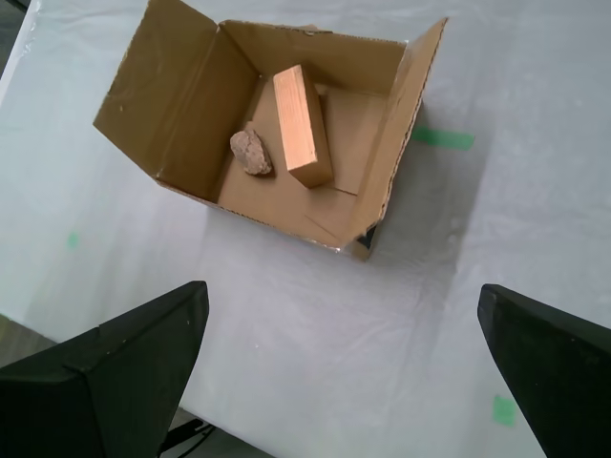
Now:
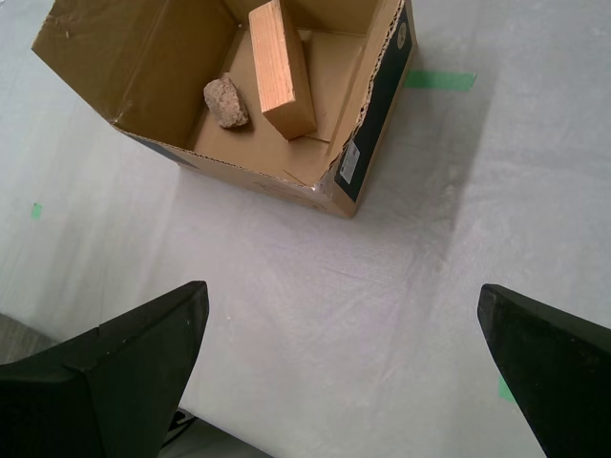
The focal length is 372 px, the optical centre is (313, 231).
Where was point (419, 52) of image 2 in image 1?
[424, 110]
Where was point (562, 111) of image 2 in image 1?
[549, 172]
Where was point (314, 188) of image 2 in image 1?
[339, 249]
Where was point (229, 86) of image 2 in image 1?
[254, 138]
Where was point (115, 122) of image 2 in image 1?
[157, 177]
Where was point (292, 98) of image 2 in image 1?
[315, 159]
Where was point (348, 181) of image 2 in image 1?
[365, 235]
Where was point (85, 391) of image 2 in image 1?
on the gripper
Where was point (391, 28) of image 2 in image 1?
[406, 134]
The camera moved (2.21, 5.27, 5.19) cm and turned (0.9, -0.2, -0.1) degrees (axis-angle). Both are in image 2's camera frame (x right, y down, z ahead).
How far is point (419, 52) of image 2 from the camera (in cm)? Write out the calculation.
In image 1: (424, 110)
Lens distortion: small
Without the rotation = (424, 110) rotated by (-0.9, 0.2, 0.1) degrees = (425, 117)
Disparity in y = 117 − 52 = 65 px
Pixels from centre = 117 − 231 = -114 px
Depth = (focal length × move down − pixels from centre × move ahead) / disparity = (372 × 5.27 − (-114) × 5.19) / 65 = (1960.44 − (-591.66)) / 65 = 2552.1 / 65 = 39.3 cm
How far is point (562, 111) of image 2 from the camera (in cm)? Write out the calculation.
In image 1: (549, 172)
Lens distortion: small
Without the rotation = (549, 172) rotated by (-0.9, 0.2, 0.1) degrees = (550, 178)
Disparity in y = 178 − 111 = 67 px
Pixels from centre = 178 − 231 = -53 px
Depth = (focal length × move down − pixels from centre × move ahead) / disparity = (372 × 5.27 − (-53) × 5.19) / 67 = (1960.44 − (-275.07)) / 67 = 2235.51 / 67 = 33.4 cm
